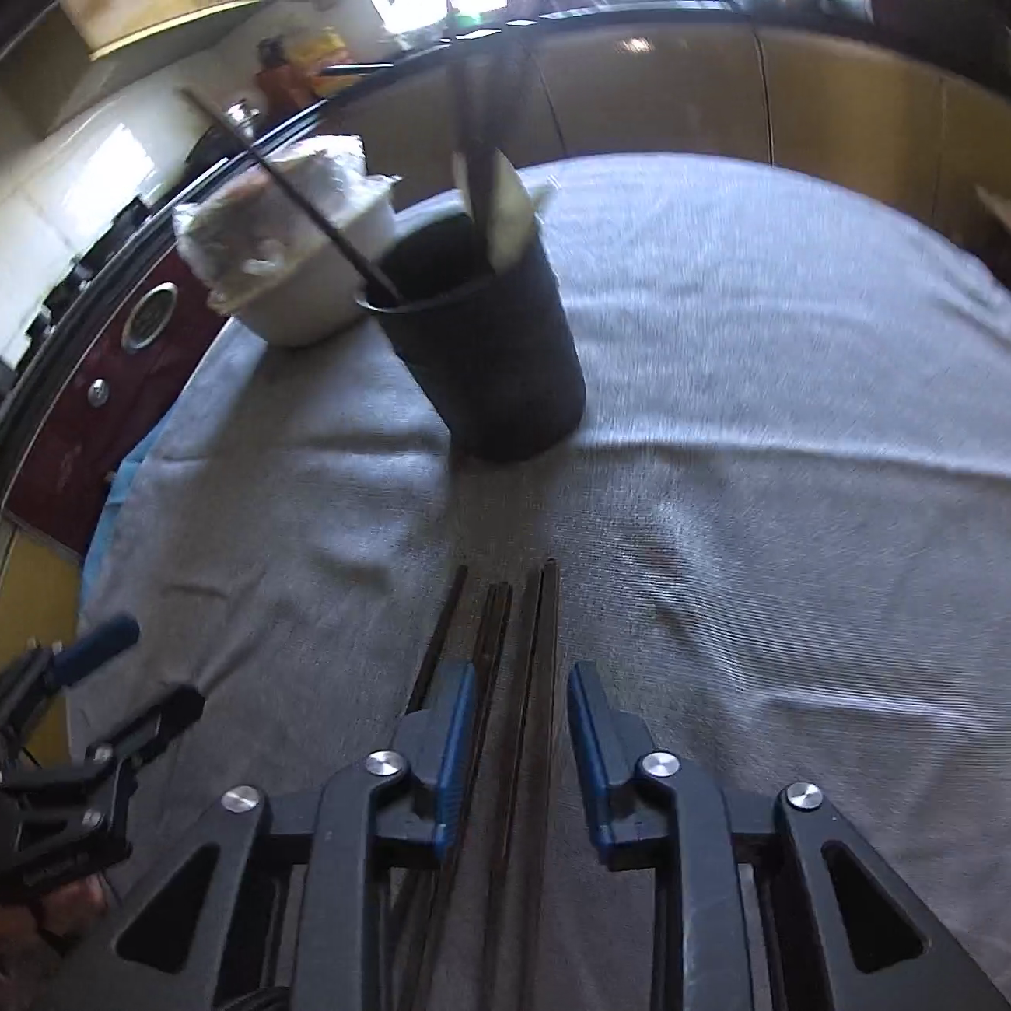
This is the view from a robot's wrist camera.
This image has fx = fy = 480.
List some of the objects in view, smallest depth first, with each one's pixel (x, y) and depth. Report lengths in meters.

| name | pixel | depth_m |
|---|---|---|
| black cup | [495, 355] | 0.173 |
| brown wooden chopstick | [428, 665] | 0.201 |
| clear plastic bag | [247, 236] | 0.243 |
| white plastic container | [312, 302] | 0.302 |

